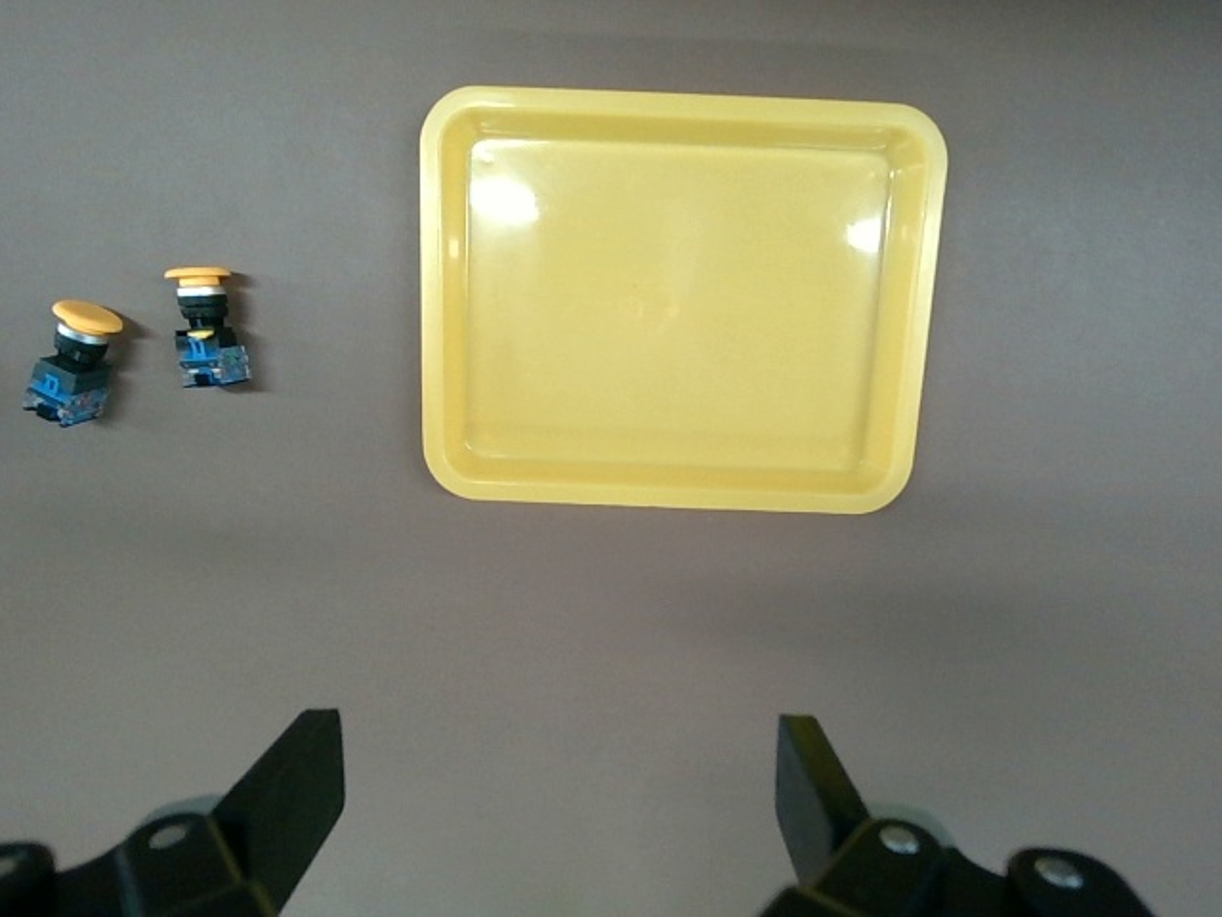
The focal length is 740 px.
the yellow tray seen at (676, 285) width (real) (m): 0.333
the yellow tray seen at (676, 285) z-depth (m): 0.505
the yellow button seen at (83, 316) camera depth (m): 0.485
